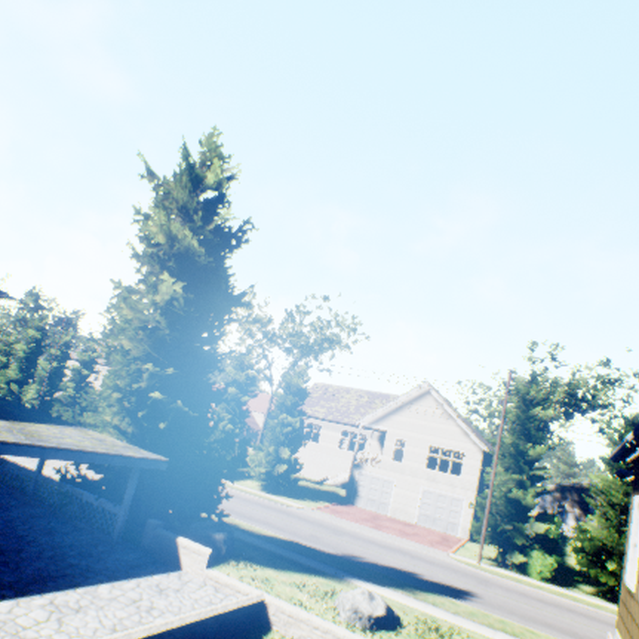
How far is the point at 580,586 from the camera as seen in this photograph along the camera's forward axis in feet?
94.3

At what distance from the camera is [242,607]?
1130 cm

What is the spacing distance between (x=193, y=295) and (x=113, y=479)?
728cm

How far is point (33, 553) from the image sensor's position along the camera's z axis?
1187 centimetres

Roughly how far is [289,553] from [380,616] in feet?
20.7

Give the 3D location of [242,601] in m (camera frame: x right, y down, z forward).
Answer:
(-1.99, 7.23, 11.46)

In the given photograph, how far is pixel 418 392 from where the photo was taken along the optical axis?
39987 millimetres

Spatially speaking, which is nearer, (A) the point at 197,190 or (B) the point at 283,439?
(A) the point at 197,190

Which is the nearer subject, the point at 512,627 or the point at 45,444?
the point at 45,444

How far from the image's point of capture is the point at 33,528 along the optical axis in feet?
45.7

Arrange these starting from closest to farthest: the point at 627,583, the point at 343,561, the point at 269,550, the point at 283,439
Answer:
the point at 627,583 → the point at 269,550 → the point at 343,561 → the point at 283,439

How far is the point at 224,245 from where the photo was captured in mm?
17996

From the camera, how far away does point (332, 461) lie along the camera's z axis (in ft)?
152

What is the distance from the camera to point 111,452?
44.0 ft

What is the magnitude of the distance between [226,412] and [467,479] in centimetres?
2081

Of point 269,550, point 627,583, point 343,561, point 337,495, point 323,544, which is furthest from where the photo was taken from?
point 337,495

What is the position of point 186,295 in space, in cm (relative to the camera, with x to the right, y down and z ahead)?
(-479, -79, 1674)

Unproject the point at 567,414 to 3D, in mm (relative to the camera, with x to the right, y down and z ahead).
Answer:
(27388, 10788, 53911)

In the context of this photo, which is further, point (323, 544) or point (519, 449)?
point (519, 449)

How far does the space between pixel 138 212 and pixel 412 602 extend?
670 inches

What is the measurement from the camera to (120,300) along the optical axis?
17.7 m

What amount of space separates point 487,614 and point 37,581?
1512 cm

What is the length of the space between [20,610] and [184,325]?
32.7 ft
